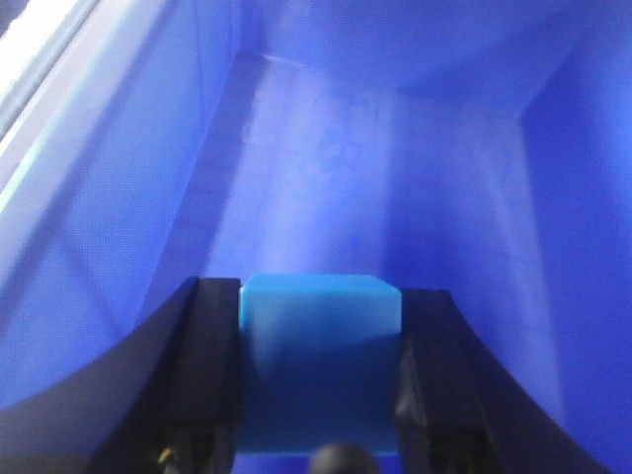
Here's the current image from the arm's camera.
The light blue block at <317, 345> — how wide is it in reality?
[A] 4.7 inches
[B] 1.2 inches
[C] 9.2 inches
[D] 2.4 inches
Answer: [B]
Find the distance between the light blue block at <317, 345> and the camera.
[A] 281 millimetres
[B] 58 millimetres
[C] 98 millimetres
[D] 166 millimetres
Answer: [C]
